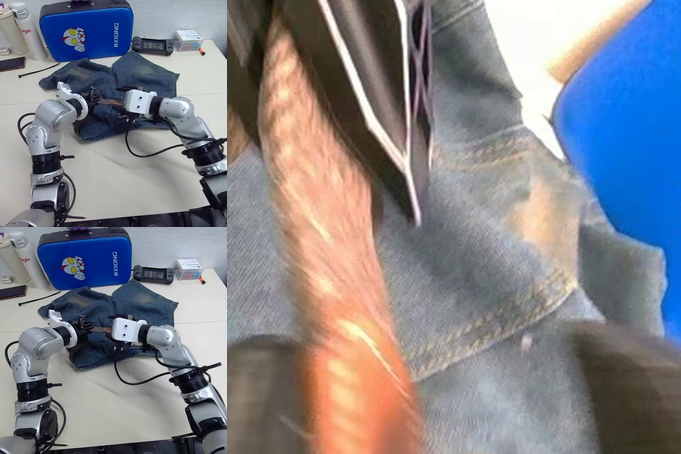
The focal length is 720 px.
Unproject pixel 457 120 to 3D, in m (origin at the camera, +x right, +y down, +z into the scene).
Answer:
(0.001, -0.045, 0.321)

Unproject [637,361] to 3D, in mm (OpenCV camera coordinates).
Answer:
(21, 15, 82)

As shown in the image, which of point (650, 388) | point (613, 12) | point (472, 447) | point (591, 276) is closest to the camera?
point (650, 388)

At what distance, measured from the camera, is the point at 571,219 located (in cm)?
40.8

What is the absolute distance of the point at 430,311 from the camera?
261 millimetres

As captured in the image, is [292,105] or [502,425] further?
[502,425]

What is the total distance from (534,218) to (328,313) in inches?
10.61

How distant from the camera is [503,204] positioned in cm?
30.6

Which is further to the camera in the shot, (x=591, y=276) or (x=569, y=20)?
(x=569, y=20)

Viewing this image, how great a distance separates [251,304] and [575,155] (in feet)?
1.04

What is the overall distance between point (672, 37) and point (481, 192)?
22.0 centimetres

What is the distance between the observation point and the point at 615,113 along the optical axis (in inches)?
18.76

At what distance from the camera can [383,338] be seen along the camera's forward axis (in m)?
0.10

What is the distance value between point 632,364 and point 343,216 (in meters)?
0.04

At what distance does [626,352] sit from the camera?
0.278 feet

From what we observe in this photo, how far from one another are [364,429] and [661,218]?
15.63 inches

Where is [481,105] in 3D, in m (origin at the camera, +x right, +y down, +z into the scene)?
(0.011, -0.052, 0.323)

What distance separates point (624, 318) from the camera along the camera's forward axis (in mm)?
384

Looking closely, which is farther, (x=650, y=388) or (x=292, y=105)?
(x=292, y=105)

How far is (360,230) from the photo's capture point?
0.353 ft

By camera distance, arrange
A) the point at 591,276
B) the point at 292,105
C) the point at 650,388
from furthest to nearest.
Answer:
1. the point at 591,276
2. the point at 292,105
3. the point at 650,388

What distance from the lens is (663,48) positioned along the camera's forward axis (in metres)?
0.46

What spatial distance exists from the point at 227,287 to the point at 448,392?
0.264 ft
